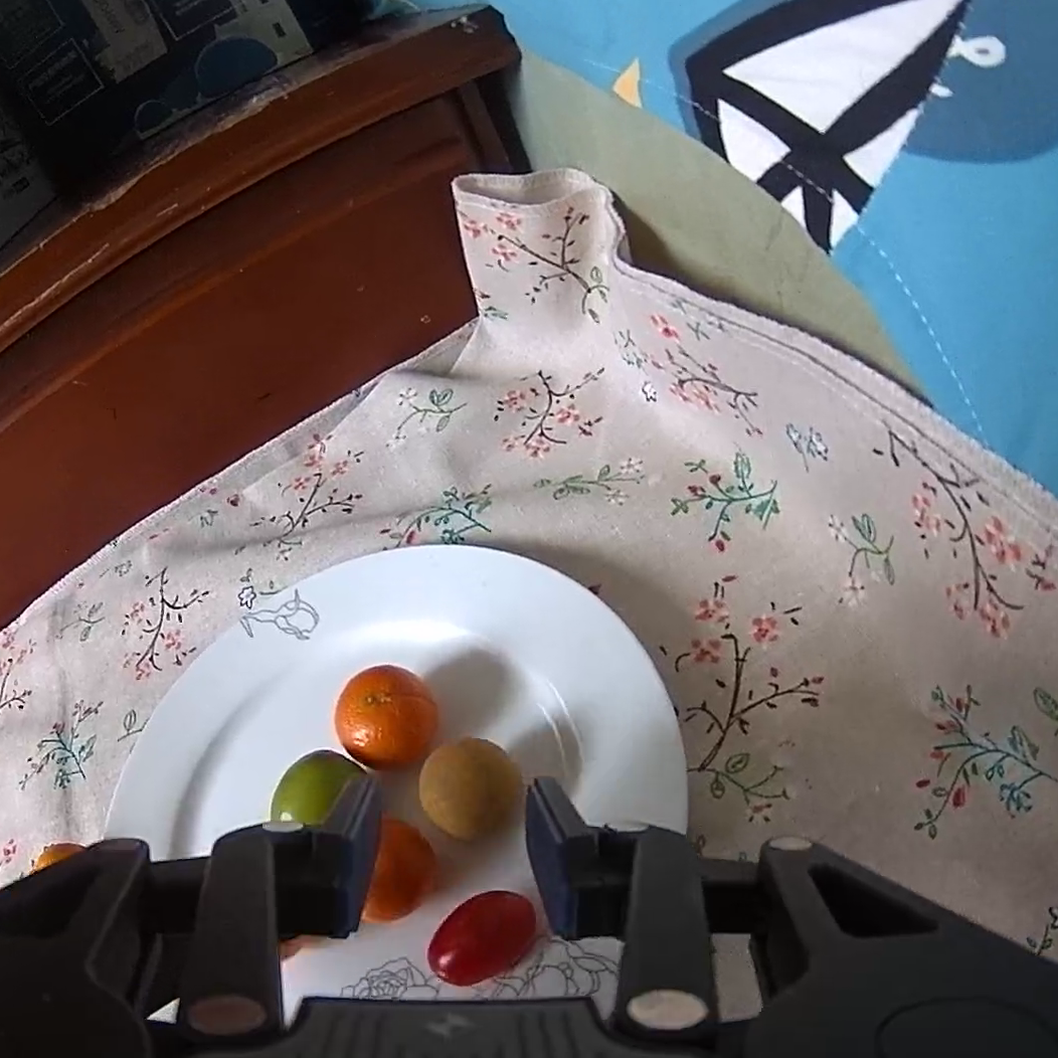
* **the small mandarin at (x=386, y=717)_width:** 0.033 metres
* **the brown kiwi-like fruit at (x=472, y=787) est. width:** 0.029 metres
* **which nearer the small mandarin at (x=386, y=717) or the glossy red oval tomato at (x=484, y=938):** The glossy red oval tomato
